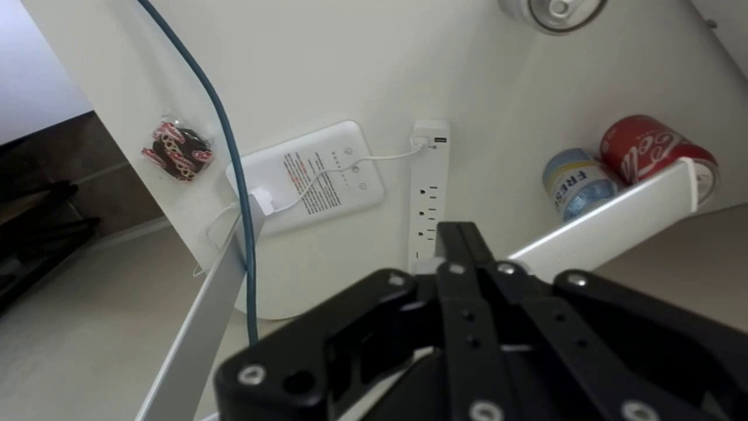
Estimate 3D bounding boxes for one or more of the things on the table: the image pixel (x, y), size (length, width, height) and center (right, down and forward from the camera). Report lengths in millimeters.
red soda can: [637, 147], [64, 48, 115], [271, -60, 419] mm

